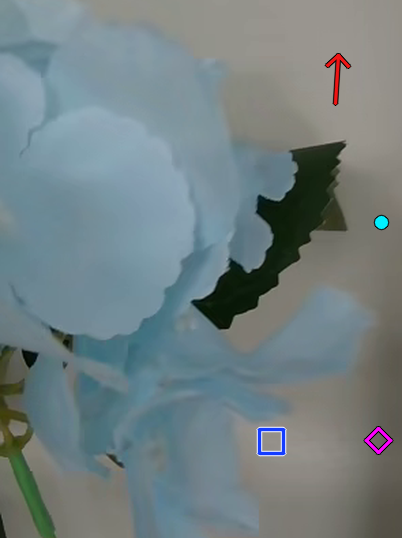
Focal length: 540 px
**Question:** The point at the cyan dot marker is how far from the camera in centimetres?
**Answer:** 16.2 centimetres

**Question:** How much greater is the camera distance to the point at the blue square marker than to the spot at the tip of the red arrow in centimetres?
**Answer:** 2.7 centimetres

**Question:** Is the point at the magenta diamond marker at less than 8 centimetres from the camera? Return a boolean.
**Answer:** false

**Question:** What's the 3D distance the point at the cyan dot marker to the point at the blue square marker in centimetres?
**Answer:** 8.0 centimetres

